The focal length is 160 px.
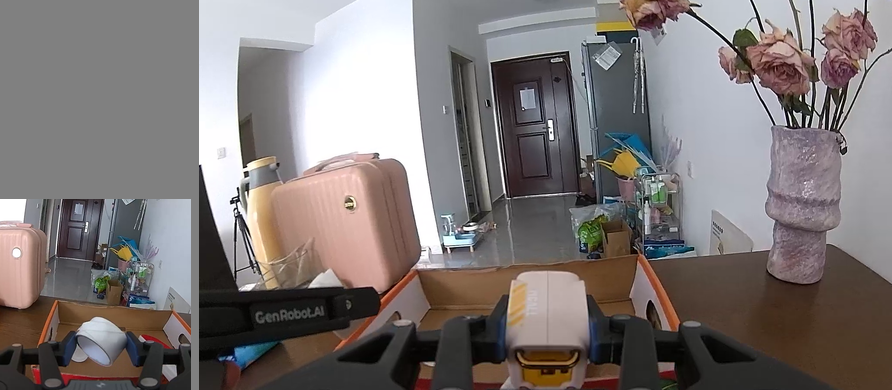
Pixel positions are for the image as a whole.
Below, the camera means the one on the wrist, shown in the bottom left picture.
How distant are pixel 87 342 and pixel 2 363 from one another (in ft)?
0.254

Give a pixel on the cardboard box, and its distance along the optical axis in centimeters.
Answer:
(114, 316), 43.5 centimeters

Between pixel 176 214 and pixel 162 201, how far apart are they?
0.529 metres

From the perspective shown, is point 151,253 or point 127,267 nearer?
point 151,253

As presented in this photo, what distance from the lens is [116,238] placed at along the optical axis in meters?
2.832

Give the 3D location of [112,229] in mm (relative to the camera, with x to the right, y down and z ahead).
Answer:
(305, -1179, 2821)

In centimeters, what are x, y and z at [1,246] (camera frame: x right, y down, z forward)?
(-25.5, -12.8, 37.6)

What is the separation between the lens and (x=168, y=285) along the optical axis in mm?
1523

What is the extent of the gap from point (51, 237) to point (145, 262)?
276.9 cm

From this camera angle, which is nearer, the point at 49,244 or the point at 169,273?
the point at 169,273

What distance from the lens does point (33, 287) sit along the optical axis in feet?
1.461

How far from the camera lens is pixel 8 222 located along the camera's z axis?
0.442 m

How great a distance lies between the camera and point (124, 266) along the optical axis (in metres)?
2.538

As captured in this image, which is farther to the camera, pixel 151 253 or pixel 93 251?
pixel 93 251

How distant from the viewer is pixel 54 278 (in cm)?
314.1

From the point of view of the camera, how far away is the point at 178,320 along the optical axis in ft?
1.321

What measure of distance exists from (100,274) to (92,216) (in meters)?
2.394

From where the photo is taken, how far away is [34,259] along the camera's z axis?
0.422m
